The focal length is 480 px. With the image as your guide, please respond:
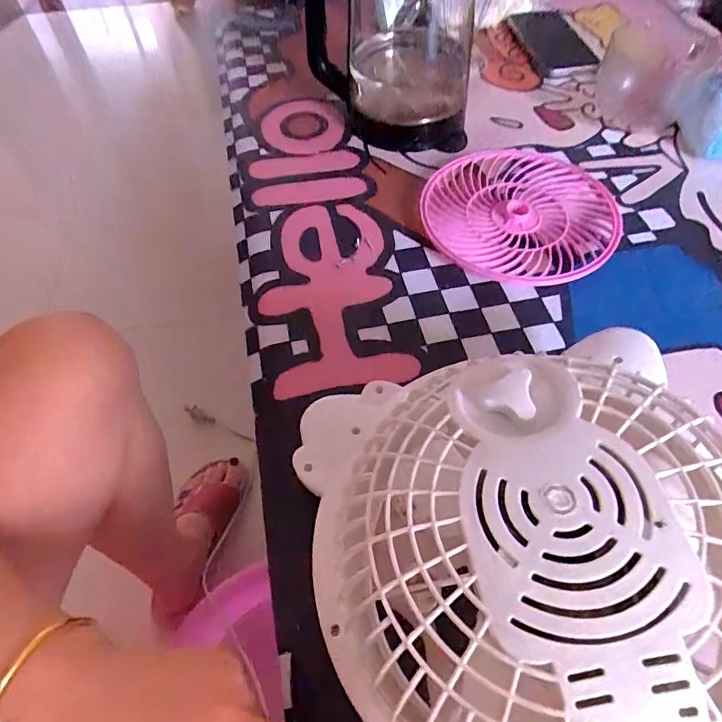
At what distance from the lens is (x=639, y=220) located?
467 millimetres

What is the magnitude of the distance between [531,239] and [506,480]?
0.324m

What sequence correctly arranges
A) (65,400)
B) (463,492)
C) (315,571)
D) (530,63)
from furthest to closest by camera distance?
(530,63) > (65,400) > (315,571) > (463,492)

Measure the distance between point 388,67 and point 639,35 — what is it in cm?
28.0

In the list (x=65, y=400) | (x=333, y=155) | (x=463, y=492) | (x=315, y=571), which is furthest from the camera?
(x=333, y=155)

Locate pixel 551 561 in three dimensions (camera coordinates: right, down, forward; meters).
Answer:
(0.068, 0.072, 0.172)

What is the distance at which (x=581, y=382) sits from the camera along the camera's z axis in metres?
0.216

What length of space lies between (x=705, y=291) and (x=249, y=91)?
54.8cm

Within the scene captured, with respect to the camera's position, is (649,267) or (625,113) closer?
(649,267)

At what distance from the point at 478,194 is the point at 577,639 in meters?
0.420

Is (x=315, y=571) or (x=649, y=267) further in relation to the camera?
(x=649, y=267)

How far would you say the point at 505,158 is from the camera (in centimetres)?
51.3

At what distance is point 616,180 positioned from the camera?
50.3 centimetres

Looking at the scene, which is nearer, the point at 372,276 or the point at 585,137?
the point at 372,276

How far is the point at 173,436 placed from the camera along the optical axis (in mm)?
826

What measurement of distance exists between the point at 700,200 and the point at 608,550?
0.469 metres

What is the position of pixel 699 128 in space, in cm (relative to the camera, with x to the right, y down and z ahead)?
(36.0, -24.7, 51.3)

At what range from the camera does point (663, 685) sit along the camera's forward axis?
154 millimetres

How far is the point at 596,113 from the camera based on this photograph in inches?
22.28

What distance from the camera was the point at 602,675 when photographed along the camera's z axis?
157 mm

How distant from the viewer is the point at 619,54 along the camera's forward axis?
0.547m

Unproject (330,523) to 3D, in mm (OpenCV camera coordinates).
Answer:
(-19, 100, 297)
